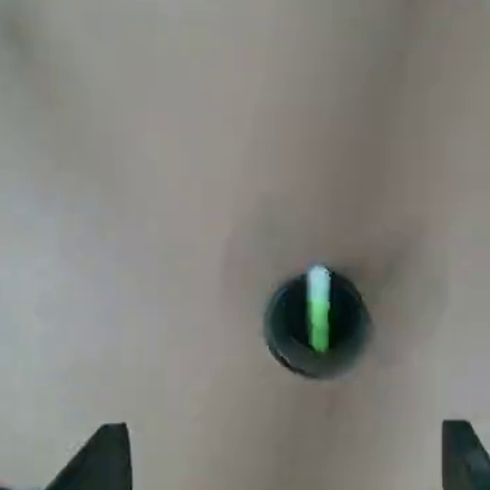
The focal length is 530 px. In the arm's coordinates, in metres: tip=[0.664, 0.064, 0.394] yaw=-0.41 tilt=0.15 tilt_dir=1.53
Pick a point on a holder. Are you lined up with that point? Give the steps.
Holder: pixel (347, 324)
Going straight down, the gripper lands at: (333, 306)
Gap right in the image: about 0.013 m
Gap up in the image: about -0.015 m
Image right, in the arm's axes = (cos(yaw), sin(yaw)) = (cos(-0.41), sin(-0.41)) = (0.917, -0.399)
Image up, in the arm's axes = (-sin(yaw), cos(yaw)) = (0.399, 0.917)
Move = gap right * image right + gap up * image up = 0.013 * (0.917, -0.399) + (-0.015) * (0.399, 0.917) = (0.006, -0.019) m
Goal = tip + move = (0.664, 0.064) + (0.006, -0.019) = (0.670, 0.045) m
Length of the move = sqrt(0.006^2 + (-0.019)^2) = 0.01992 m
Lined up (within 0.02 m)? 0.01992 < 0.02, so yes
